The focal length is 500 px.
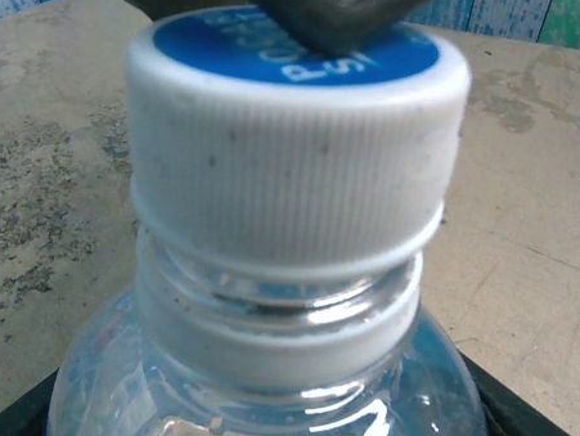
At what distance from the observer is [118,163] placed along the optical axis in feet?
1.047

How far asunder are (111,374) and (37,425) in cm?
1.3

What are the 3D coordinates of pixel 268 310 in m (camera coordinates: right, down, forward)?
(-0.003, 0.012, 0.065)

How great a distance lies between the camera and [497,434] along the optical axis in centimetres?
8.0

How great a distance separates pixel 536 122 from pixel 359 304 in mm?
385

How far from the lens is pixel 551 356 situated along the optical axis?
22.3 cm

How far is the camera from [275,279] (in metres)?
0.061

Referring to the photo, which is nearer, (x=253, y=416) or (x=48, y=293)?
(x=253, y=416)

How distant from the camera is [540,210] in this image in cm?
30.6

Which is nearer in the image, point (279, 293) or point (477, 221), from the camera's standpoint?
point (279, 293)

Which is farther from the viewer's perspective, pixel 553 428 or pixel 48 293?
pixel 48 293

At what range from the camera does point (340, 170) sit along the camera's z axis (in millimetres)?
53

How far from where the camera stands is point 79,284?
23.7 centimetres

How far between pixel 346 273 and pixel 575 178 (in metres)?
0.330

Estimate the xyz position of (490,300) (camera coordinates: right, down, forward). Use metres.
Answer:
(0.096, 0.039, 0.247)

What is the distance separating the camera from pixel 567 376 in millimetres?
216

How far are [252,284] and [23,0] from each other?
2.153 feet
